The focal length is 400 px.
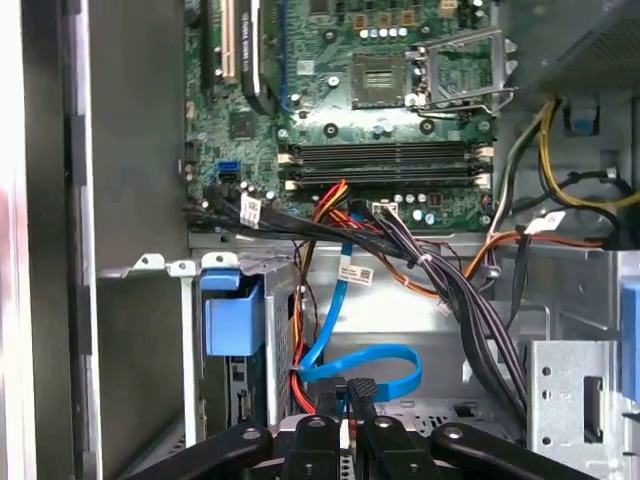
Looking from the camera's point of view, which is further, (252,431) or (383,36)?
(383,36)

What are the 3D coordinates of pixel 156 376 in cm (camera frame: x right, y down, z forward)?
(-10.9, 9.0, 26.8)

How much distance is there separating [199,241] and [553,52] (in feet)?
0.92

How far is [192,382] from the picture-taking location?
0.612ft

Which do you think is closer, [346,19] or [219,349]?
[219,349]

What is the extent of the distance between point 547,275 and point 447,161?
11.8cm

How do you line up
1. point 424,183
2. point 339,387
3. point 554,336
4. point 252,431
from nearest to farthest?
point 252,431
point 339,387
point 554,336
point 424,183

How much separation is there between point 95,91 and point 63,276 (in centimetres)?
9.1

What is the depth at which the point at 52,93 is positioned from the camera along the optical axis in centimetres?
17.0

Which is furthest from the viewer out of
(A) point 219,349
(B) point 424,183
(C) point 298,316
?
(B) point 424,183

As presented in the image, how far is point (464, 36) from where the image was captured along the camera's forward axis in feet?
0.96

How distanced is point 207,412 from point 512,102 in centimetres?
28.7

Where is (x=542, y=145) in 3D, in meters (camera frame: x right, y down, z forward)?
(0.160, -0.070, 0.279)

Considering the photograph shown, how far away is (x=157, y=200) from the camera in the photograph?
10.75 inches

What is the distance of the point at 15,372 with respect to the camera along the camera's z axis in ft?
1.21

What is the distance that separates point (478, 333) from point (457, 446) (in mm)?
121

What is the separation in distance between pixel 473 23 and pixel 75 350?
33.7cm

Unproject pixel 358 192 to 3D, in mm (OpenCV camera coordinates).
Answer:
(31, -40, 304)

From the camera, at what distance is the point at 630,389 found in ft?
0.51

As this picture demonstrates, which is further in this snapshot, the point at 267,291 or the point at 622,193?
the point at 622,193

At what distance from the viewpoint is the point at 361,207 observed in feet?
0.91

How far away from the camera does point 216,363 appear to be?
0.19 metres

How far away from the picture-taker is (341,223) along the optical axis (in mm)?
269
